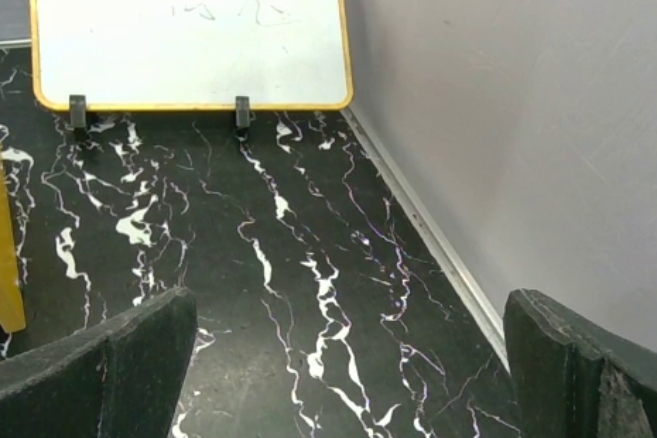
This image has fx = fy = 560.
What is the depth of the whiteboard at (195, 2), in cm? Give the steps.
Real size ≈ 29.5 cm
Endpoints: (31, 2), (342, 2)
Size in pixels = 342 - 31 = 311 px
Depth = focal length · real size / size in pixels = 560 · 29.5 / 311 = 53.1 cm
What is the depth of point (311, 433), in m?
0.378
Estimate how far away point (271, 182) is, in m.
0.526
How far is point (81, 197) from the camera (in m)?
0.472
